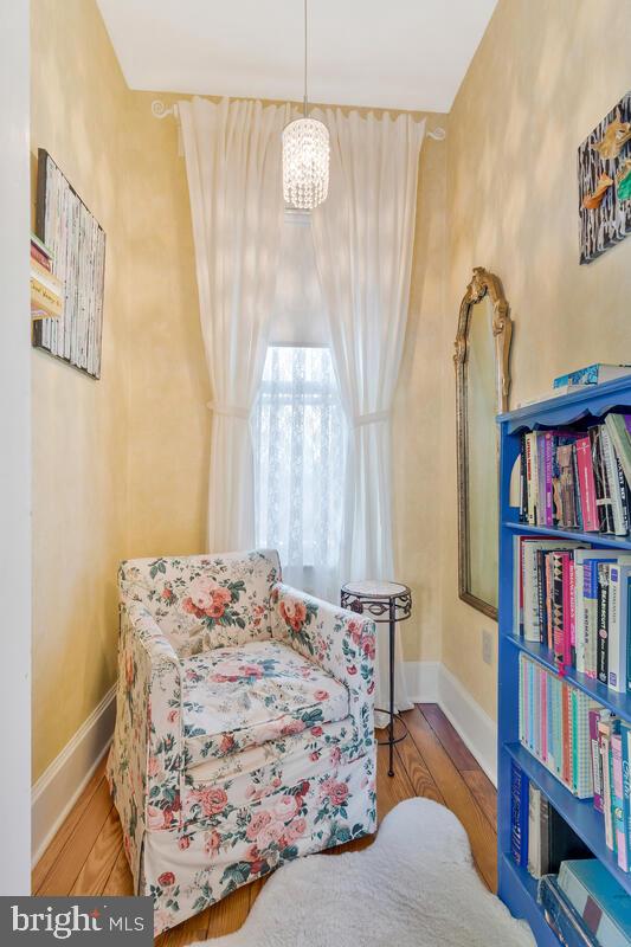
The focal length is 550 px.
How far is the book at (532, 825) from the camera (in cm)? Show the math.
Edges: (534, 787), (533, 877)
Physical size ≈ 23.2 cm
Size in pixels = √((534 − 533)² + (877 − 787)²) = 90 px
Distance = focal length × physical size ÷ size in pixels = 550 × 23.2 ÷ 90 = 141.8 cm
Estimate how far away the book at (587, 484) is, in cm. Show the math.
Edges: (582, 437), (591, 532)
Physical size ≈ 20.2 cm
Size in pixels = √((591 − 582)² + (532 − 437)²) = 95 px
Distance = focal length × physical size ÷ size in pixels = 550 × 20.2 ÷ 95 = 116.9 cm
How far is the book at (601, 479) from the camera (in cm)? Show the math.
Edges: (596, 426), (606, 533)
Physical size ≈ 22.2 cm
Size in pixels = √((606 − 596)² + (533 − 426)²) = 107 px
Distance = focal length × physical size ÷ size in pixels = 550 × 22.2 ÷ 107 = 114.1 cm
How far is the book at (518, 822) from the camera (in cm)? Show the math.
Edges: (520, 769), (518, 866)
Physical size ≈ 26.3 cm
Size in pixels = √((520 − 518)² + (866 − 769)²) = 97 px
Distance = focal length × physical size ÷ size in pixels = 550 × 26.3 ÷ 97 = 149.1 cm
